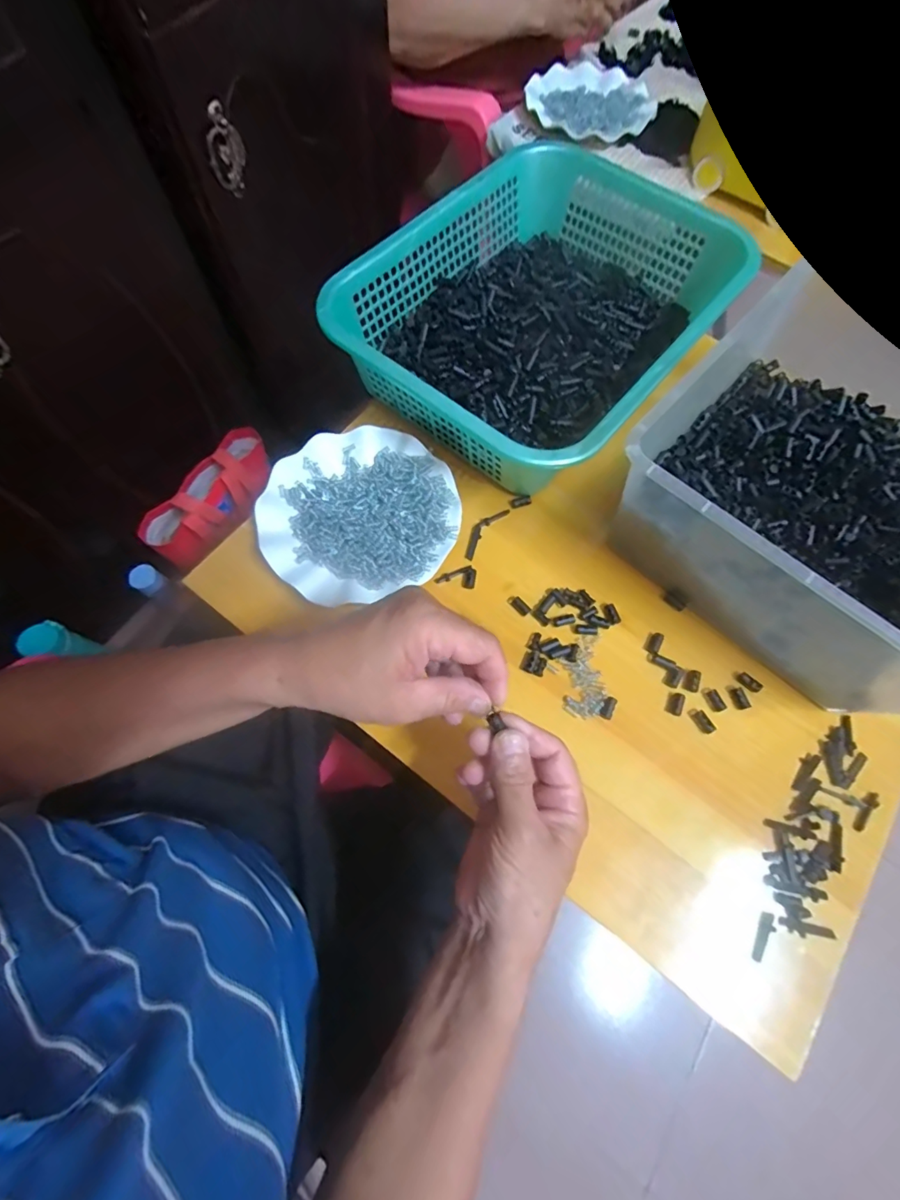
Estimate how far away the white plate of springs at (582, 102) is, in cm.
73.1
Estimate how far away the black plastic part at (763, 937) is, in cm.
35.5
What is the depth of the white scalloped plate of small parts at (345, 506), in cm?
46.2
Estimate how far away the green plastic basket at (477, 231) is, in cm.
51.1
